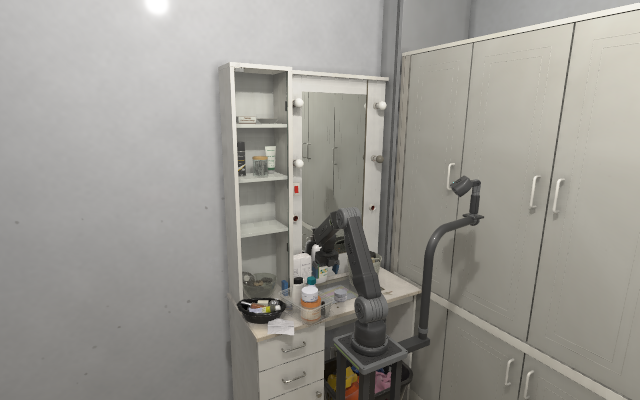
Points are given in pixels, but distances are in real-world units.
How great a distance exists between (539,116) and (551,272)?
23.51 inches

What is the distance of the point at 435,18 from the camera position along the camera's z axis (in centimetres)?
207.3

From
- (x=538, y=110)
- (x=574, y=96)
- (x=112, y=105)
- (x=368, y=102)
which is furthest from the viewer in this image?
(x=368, y=102)

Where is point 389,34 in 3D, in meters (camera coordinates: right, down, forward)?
(0.393, -0.936, 2.066)

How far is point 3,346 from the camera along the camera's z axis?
151.7 cm

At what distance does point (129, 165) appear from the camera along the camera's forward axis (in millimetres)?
1613

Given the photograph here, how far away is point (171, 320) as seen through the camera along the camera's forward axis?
6.046 ft

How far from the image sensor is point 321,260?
1.628 m

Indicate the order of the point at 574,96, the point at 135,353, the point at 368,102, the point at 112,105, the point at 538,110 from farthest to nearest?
the point at 368,102 > the point at 135,353 > the point at 112,105 > the point at 538,110 > the point at 574,96

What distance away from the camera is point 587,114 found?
1243mm

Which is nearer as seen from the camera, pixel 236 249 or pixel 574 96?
pixel 574 96

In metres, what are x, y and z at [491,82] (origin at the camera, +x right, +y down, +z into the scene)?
(0.723, -0.495, 1.540)

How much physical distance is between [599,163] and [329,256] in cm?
105.6

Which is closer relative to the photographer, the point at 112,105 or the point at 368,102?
the point at 112,105

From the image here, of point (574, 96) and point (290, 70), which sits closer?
point (574, 96)

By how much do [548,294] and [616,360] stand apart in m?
0.279

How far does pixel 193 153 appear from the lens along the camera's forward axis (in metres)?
1.736

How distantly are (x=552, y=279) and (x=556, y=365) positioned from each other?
1.106ft

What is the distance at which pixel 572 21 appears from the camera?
1255mm

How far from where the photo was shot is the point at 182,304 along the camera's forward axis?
1854mm

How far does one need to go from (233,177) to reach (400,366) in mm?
1037

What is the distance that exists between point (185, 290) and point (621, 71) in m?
1.971

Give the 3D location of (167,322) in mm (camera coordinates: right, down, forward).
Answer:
(-766, 615, 1835)
